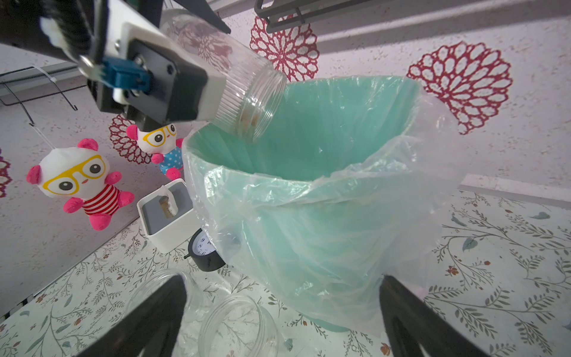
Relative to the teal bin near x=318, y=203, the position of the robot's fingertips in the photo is lower.
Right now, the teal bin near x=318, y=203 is 2 in from the gripper tips.
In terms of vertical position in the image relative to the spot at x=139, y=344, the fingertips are further up.
